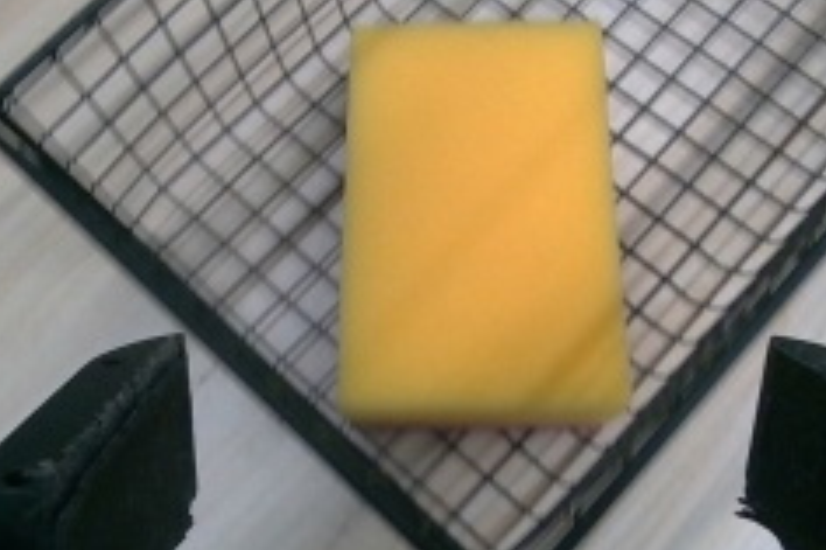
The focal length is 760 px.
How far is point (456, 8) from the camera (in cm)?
24.4
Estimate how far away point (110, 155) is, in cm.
23.9
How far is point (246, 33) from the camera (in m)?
0.242
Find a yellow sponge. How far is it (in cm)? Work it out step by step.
Pixel: (477, 222)
Endpoints: (344, 224), (614, 224)
Size in the image = 614 − 344 = 270 px
True size ≈ 6.6 cm
Distance from the camera = focal length × true size ÷ size in the image = 760 × 6.6 ÷ 270 = 18.6 cm
